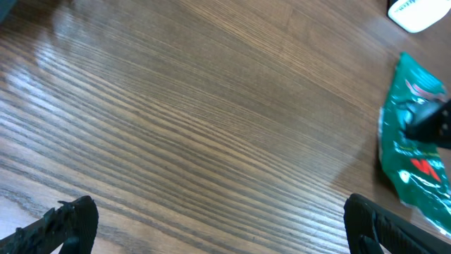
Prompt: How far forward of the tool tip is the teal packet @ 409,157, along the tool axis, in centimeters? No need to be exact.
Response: Still 21 cm.

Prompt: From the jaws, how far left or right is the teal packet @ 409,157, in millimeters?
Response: 271 mm to the right to line up with the teal packet @ 409,157.

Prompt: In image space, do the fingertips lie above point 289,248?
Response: Yes.

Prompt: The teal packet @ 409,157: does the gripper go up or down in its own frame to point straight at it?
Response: In the tool frame, pointing straight at the teal packet @ 409,157 requires the gripper to move down.

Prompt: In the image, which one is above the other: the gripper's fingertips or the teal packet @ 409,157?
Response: The teal packet @ 409,157 appears above the gripper's fingertips in the image.

